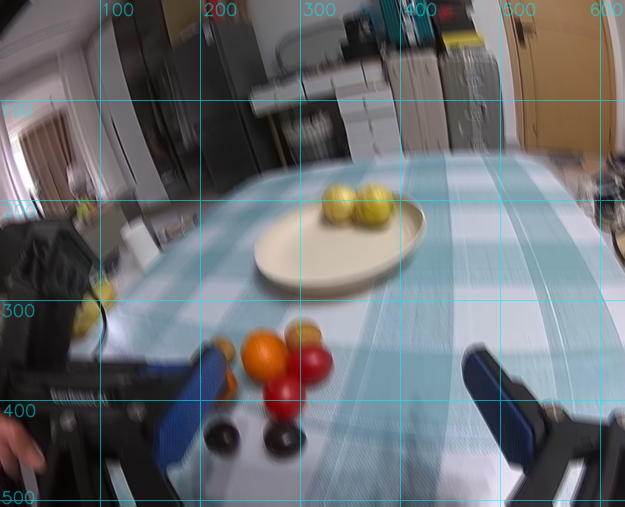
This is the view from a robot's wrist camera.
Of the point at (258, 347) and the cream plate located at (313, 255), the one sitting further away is the cream plate located at (313, 255).
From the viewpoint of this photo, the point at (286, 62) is 1.91m away.
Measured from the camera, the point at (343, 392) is 0.18m away.
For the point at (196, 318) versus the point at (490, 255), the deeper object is the point at (196, 318).
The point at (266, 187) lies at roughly 0.64m from the camera.
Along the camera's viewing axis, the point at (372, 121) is 1.62m out.
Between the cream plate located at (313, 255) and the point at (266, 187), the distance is 0.36m.
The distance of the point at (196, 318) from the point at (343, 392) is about 0.20m.
